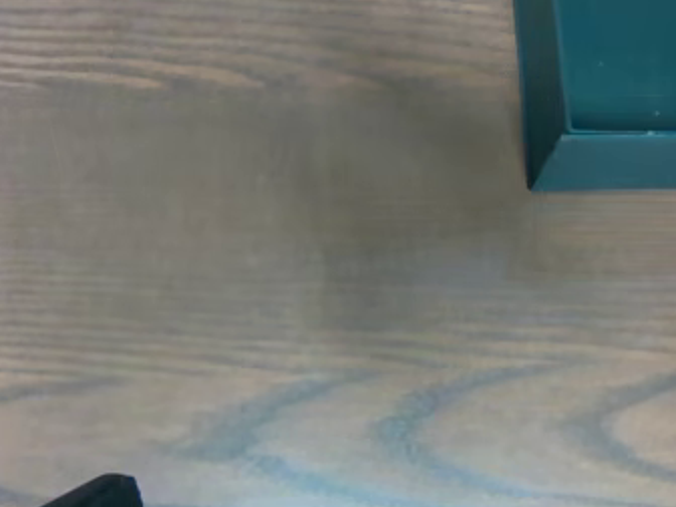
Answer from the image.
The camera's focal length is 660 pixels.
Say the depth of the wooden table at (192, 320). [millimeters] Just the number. 390
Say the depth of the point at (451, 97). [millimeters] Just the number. 415
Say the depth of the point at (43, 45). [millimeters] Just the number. 446
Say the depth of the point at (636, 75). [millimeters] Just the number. 408
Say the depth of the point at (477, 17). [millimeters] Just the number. 428
